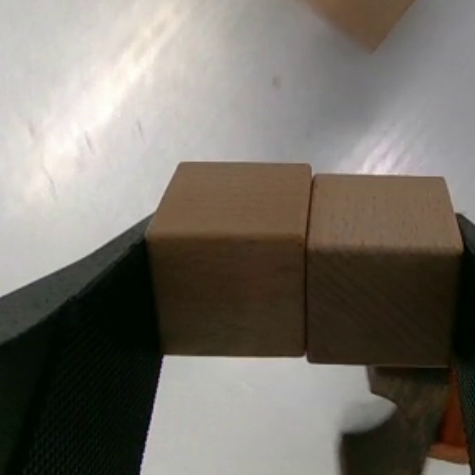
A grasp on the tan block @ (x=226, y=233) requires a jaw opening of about 1.2 in.
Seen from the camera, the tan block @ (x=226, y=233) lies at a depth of 4.8 in.
